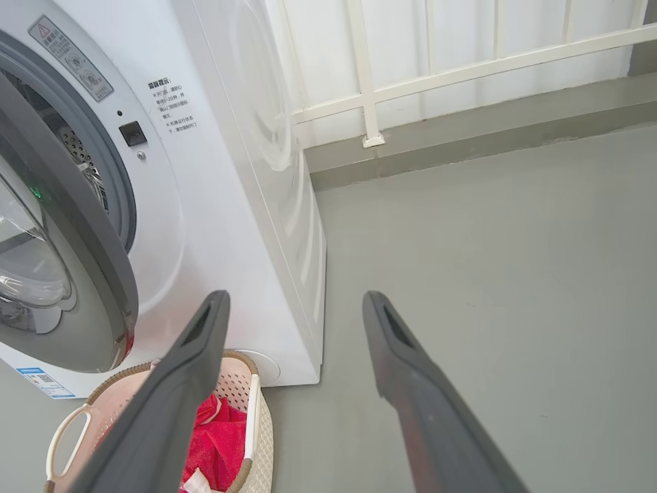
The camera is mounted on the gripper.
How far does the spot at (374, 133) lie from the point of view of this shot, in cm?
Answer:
113.9 cm
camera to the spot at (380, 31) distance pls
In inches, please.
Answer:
41.4 in
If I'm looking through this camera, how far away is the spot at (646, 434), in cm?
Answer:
43.1 cm
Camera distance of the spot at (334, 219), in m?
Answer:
0.992 m
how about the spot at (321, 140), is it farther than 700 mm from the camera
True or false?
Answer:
true
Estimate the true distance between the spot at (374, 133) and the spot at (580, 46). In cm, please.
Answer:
63.9 cm
